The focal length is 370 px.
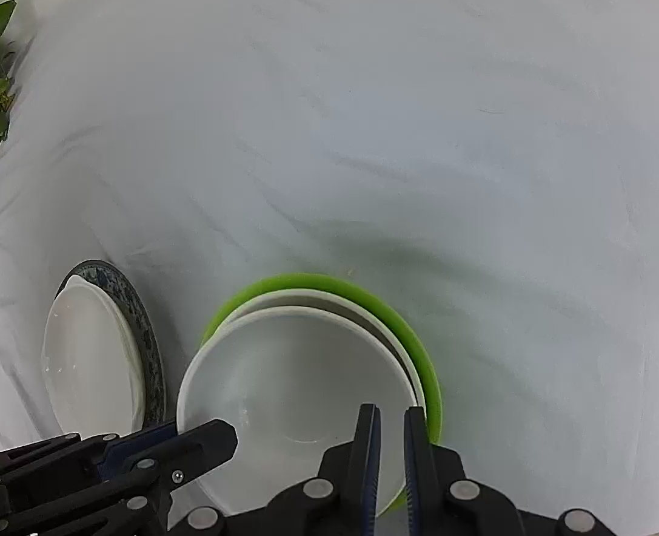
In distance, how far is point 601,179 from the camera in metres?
0.174

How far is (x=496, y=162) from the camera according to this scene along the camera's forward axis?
0.193m

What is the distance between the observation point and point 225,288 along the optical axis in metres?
0.234

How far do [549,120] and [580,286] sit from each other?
104 millimetres

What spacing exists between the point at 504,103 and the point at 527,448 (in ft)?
0.685

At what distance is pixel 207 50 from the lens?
0.260 meters

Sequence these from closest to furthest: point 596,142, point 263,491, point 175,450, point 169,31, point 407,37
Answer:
point 175,450
point 263,491
point 596,142
point 407,37
point 169,31

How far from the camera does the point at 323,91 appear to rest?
0.227 metres

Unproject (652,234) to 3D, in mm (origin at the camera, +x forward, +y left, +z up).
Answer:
(162, -191, 28)

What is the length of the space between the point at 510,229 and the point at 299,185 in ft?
0.415

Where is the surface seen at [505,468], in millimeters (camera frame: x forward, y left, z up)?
(176, -100, -116)

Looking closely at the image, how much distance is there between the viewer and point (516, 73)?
0.193m

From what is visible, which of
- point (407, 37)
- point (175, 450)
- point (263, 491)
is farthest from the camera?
point (407, 37)

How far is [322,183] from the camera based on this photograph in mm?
221

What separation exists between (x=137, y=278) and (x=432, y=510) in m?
0.258

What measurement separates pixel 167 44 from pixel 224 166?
16.7cm

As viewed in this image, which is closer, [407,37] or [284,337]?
[284,337]

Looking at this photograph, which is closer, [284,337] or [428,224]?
[284,337]

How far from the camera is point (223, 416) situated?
6.30 inches

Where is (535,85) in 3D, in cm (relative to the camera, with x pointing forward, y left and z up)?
(18.9, -12.3, 12.1)

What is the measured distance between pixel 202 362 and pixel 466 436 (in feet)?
0.484

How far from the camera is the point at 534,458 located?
171 mm

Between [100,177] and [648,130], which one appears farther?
[100,177]
